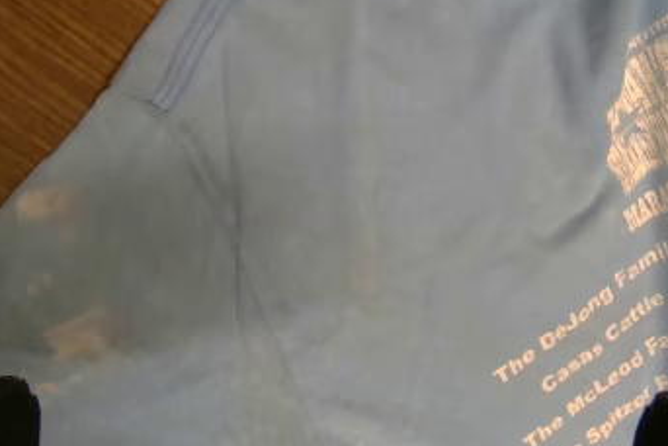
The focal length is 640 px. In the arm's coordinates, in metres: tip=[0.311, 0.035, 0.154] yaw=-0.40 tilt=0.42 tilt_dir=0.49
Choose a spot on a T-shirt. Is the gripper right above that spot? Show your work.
T-shirt: at (506, 169)
Going straight down, the gripper lands at: (227, 220)
Gap right in the picture ≈ 0.122 m
Gap up in the picture ≈ 0.019 m
Picture right, in the arm's axes = (cos(yaw), sin(yaw)) = (cos(-0.40), sin(-0.40)) = (0.921, -0.389)
Picture up, in the arm's axes = (-sin(yaw), cos(yaw)) = (0.389, 0.921)
Move = gap right * picture right + gap up * picture up = 0.122 * (0.921, -0.389) + 0.019 * (0.389, 0.921) = (0.120, -0.030) m
Target = tip + move = (0.311, 0.035) + (0.120, -0.030) = (0.431, 0.005) m
Distance to move = sqrt(0.120^2 + (-0.030)^2) = 0.124 m
Lined up (within 0.02 m)? 0.124 >= 0.02, so no
